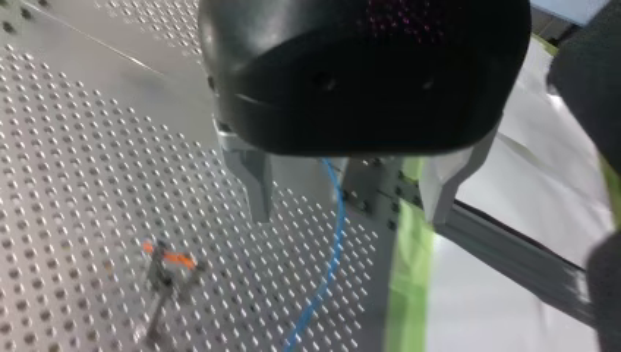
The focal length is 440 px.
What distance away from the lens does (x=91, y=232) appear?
42.0 cm

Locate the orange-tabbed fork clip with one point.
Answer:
[166,263]

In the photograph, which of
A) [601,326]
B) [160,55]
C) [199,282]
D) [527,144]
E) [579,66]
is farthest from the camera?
[579,66]

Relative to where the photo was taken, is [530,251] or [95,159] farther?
[530,251]

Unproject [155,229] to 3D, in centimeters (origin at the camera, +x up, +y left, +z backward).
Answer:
(-4.0, 16.0, -44.6)

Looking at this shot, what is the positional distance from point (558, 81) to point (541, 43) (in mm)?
124

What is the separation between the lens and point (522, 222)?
69.6 cm

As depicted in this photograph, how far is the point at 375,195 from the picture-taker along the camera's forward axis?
0.592m

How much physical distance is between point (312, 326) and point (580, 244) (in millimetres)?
519

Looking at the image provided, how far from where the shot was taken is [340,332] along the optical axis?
18.45 inches

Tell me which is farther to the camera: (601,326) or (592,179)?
(592,179)

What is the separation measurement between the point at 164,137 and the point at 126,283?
17.6 centimetres

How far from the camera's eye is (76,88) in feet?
1.618

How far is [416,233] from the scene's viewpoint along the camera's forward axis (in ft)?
1.903

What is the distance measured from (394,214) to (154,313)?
1.115 ft

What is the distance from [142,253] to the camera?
431 millimetres

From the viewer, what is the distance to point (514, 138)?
817 mm

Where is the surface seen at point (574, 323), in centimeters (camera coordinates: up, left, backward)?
(-18.7, -36.3, -62.5)
